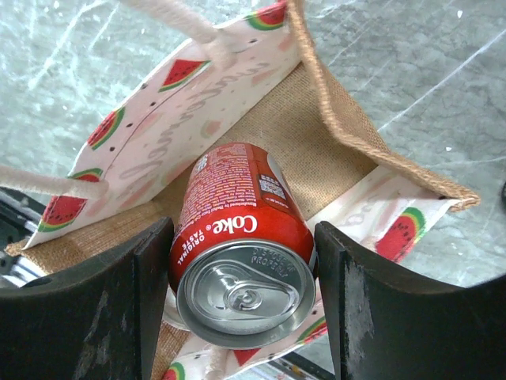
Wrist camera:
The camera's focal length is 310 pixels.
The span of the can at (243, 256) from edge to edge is 5 cm.
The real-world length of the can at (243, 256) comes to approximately 10 cm.
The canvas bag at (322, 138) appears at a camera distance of 28 cm.
